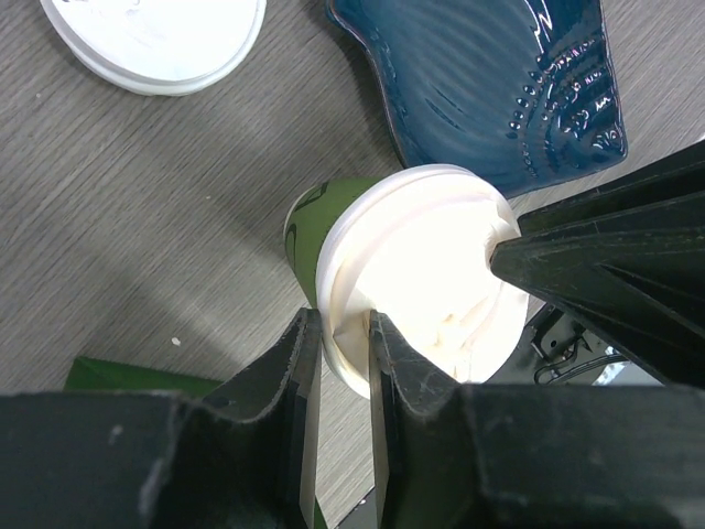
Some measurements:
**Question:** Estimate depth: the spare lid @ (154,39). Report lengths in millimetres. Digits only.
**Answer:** 173

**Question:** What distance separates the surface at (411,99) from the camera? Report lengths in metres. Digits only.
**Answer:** 0.226

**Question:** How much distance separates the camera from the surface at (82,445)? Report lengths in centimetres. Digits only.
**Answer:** 3.2

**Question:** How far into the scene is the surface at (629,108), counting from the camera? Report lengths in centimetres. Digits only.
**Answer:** 31.4

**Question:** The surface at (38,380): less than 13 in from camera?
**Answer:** Yes

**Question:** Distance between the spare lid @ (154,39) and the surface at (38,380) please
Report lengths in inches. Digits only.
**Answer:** 6.9

